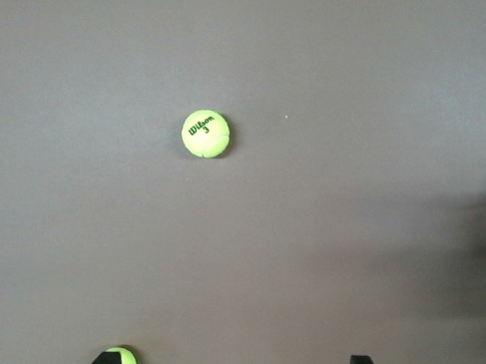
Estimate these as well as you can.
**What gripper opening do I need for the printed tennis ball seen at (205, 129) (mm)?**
67

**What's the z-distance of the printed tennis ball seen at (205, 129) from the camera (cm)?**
54.7

